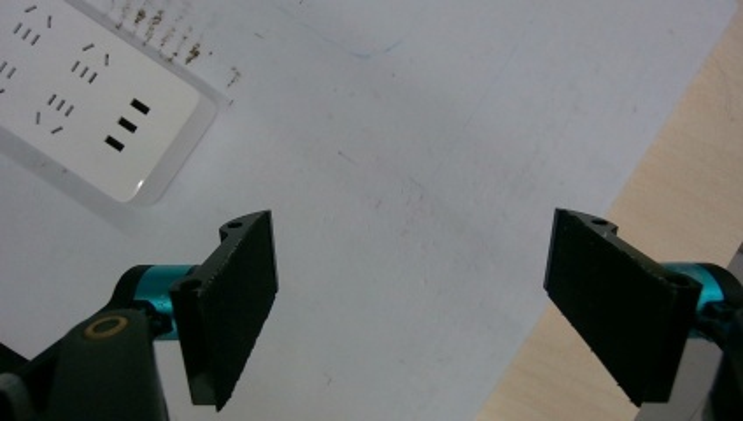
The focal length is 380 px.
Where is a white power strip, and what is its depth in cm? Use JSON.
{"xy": [113, 116], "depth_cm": 23.5}
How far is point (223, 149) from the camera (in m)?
0.27
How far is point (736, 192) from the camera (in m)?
0.29
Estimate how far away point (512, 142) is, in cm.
27.3
